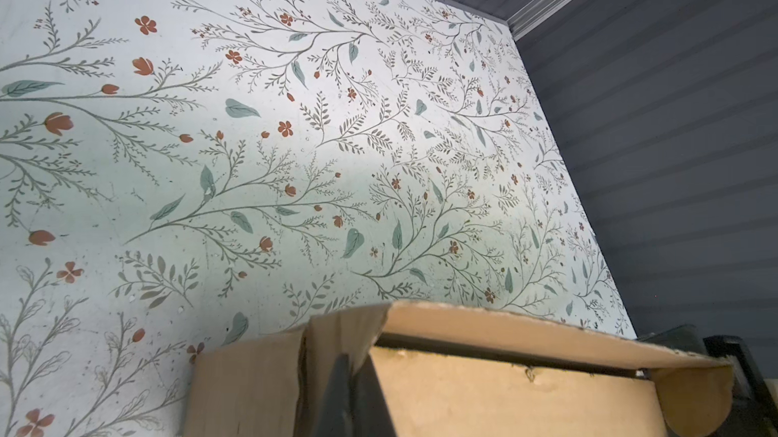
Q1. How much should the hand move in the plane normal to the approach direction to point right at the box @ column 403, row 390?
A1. Right by 2.0 centimeters, down by 3.0 centimeters.

